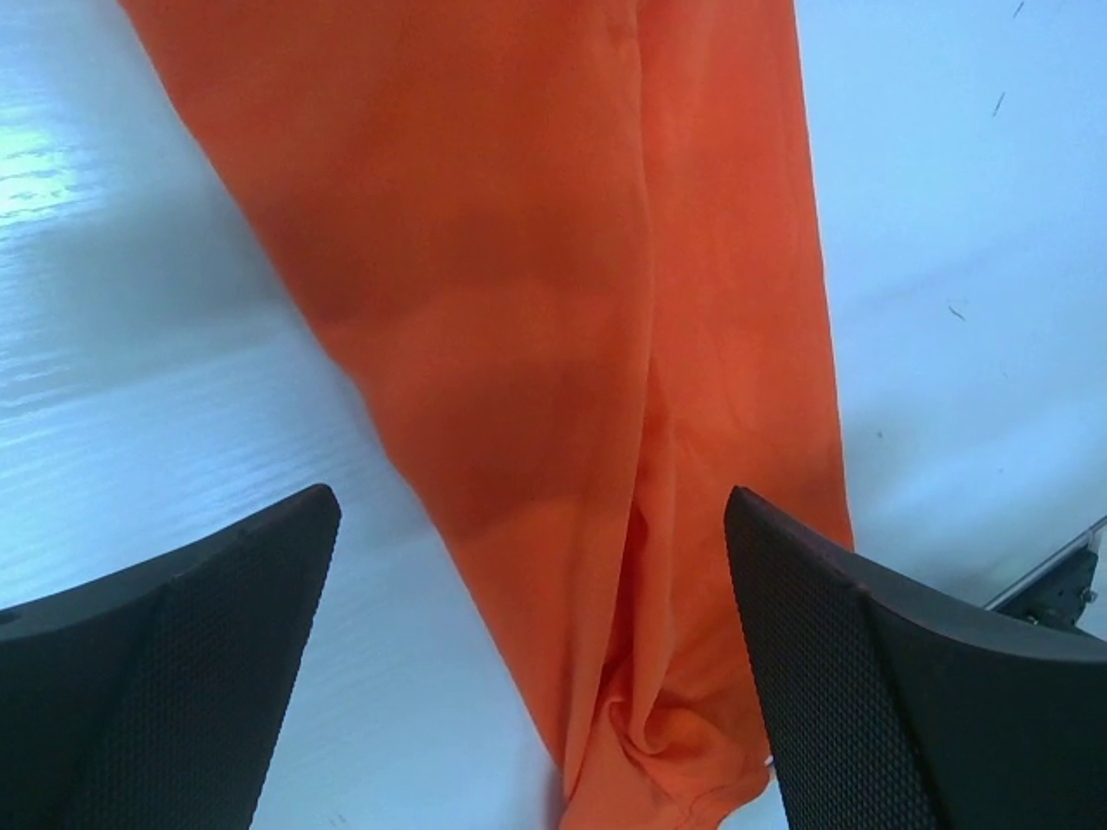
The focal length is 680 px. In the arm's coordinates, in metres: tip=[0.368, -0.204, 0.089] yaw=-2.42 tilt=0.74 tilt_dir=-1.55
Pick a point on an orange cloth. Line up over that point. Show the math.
Orange cloth: at (571, 346)
Spot straight below the gripper: (414, 405)
Gap right in the picture: about 0.055 m
Gap up in the picture: about 0.013 m
Picture right, in the arm's axes = (cos(yaw), sin(yaw)) = (cos(-2.42), sin(-2.42)) = (-0.751, -0.661)
Picture up, in the arm's axes = (-sin(yaw), cos(yaw)) = (0.661, -0.751)
Move = gap right * picture right + gap up * picture up = 0.055 * (-0.751, -0.661) + 0.013 * (0.661, -0.751) = (-0.033, -0.046) m
New position = tip + move = (0.368, -0.204) + (-0.033, -0.046) = (0.335, -0.250) m
Distance to move = sqrt((-0.033)^2 + (-0.046)^2) = 0.057 m
Lined up already (within 0.02 m)? 0.057 >= 0.02, so no
